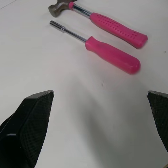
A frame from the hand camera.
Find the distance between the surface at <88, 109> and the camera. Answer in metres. 0.176
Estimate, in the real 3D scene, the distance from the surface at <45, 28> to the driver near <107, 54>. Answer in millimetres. 128
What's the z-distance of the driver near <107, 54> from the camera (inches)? 7.5
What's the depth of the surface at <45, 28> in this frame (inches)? 9.6
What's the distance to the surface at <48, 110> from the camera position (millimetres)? 91
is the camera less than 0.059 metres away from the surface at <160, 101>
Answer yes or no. no
